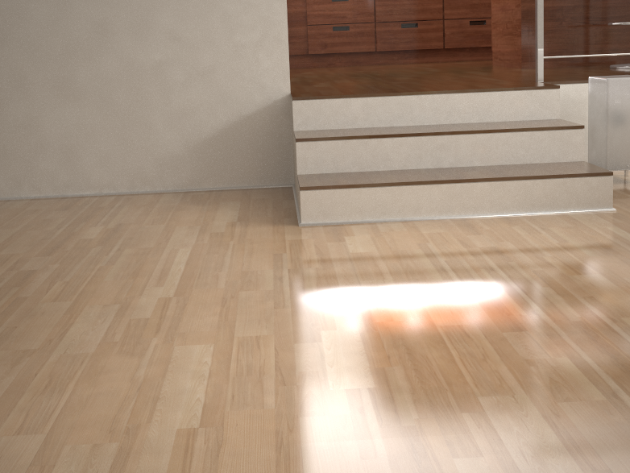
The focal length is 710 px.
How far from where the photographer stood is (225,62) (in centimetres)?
325

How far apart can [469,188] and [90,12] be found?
1.90 meters

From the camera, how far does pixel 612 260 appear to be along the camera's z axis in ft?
7.23

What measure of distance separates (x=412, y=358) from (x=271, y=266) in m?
0.75

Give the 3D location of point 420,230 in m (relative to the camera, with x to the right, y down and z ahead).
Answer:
(0.38, -0.03, 2.60)

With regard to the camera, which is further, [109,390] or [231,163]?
[231,163]

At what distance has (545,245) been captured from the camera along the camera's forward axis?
7.79 feet

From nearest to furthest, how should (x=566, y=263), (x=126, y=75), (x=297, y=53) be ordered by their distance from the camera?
(x=566, y=263) < (x=126, y=75) < (x=297, y=53)

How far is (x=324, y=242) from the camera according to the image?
2.50 m

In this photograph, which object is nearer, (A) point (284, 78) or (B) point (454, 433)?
(B) point (454, 433)

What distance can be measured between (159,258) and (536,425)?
1403mm

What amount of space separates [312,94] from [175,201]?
791mm

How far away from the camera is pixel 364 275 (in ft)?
7.05

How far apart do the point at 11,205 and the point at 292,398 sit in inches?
90.2

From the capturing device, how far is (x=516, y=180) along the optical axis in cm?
272

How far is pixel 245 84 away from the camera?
10.8ft

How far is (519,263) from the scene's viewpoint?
7.25ft

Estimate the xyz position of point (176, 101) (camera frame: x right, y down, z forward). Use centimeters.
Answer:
(-66, -64, 329)

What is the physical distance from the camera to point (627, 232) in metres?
2.49

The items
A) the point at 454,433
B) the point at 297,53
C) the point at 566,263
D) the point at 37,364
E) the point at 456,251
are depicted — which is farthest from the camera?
the point at 297,53

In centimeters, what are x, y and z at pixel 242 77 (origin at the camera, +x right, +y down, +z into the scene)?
(-35, -75, 328)

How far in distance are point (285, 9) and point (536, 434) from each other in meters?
2.41

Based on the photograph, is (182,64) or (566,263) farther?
(182,64)
